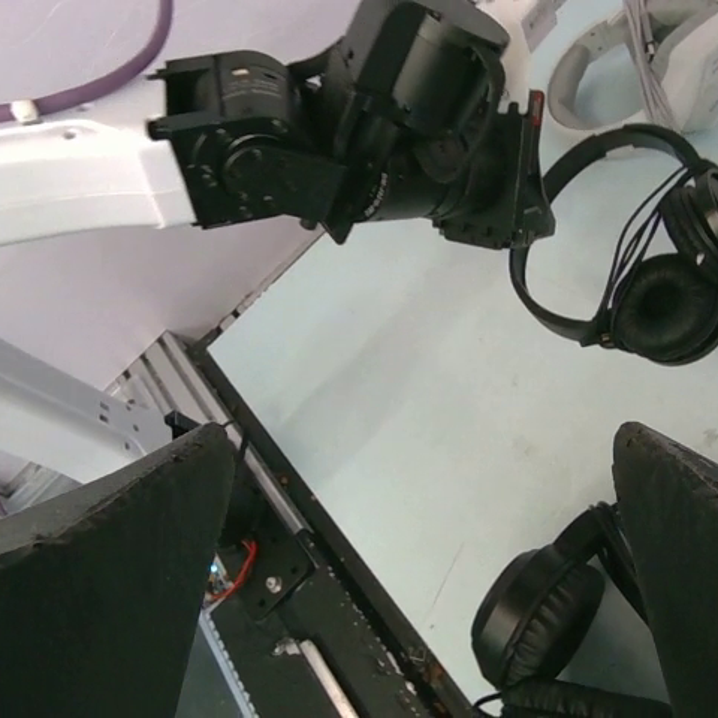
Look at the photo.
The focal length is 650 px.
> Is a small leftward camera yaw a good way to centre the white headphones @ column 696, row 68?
no
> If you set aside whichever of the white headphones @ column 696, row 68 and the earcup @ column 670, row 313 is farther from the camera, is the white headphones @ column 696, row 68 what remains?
no
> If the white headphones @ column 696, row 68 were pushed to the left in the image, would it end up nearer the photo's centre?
yes
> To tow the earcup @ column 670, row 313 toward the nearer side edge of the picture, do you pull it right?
yes
